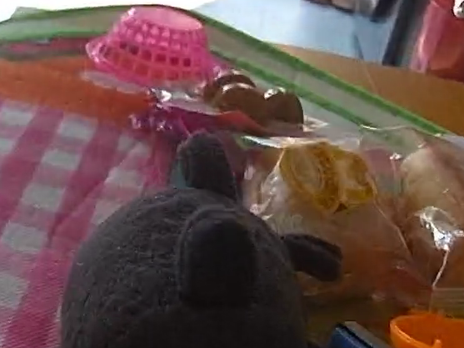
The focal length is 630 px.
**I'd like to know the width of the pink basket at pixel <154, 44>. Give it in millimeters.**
70 millimeters

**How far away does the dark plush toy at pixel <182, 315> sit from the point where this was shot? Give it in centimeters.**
13.7 centimeters

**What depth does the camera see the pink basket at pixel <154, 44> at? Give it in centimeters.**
34.6 centimeters

